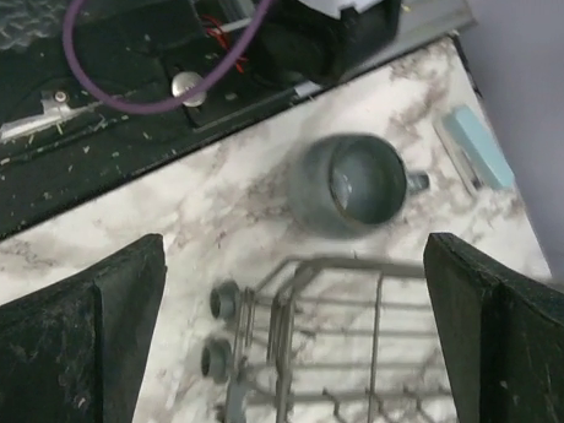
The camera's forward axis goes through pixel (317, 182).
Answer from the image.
Operator: Identify the grey-teal mug and give its position relative to the camera as x, y, z in cm, using the axes x right, y up, z backward.
Robot: [3.3, -0.1, -45.9]
